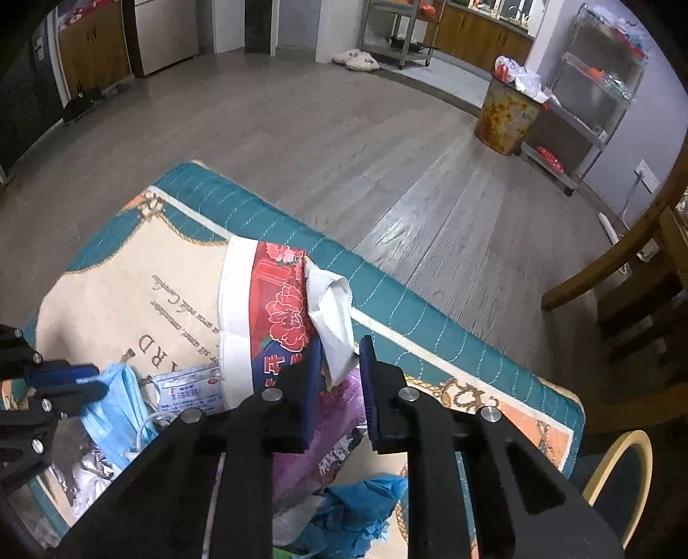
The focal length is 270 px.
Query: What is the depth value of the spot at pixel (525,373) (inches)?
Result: 6.5 in
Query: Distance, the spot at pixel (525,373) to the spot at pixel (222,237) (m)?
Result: 0.269 m
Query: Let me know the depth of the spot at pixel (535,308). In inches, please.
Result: 19.1 in
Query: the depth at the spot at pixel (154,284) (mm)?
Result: 169 mm
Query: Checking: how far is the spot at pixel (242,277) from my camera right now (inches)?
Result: 5.4 in
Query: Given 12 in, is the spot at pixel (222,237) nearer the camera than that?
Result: yes
